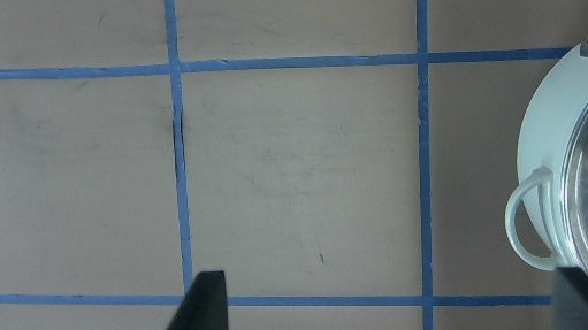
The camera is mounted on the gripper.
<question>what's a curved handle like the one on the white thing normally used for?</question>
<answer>it's for gripping the thing so you can lift or carry it.</answer>
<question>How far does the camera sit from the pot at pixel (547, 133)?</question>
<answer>approx. 398mm</answer>
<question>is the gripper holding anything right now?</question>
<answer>no, nothing</answer>
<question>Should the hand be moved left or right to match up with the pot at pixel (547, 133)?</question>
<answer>right</answer>
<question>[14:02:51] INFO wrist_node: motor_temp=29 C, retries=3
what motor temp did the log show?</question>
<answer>the log showed a motor temp of 29 c.</answer>
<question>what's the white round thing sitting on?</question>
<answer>it's on a beige surface marked with blue lines.</answer>
